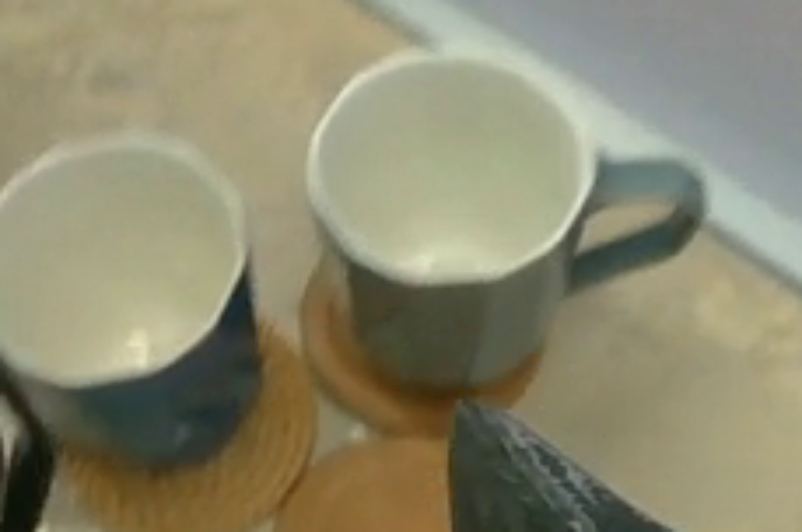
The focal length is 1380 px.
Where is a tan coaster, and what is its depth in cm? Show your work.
Pixel: (197, 505)
Edge pixels: (103, 527), (313, 394)
Apparent size = sqrt((313 - 103)^2 + (527 - 394)^2) = 249 px
Actual size ≈ 8.9 cm
Distance = focal length * actual size / apparent size = 1380 * 8.9 / 249 = 49.3 cm
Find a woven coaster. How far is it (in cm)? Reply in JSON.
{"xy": [393, 407], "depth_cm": 49.5}
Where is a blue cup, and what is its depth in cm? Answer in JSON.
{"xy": [106, 285], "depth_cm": 43.4}
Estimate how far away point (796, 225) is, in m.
0.532
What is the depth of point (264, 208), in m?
0.550
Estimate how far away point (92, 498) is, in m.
0.498
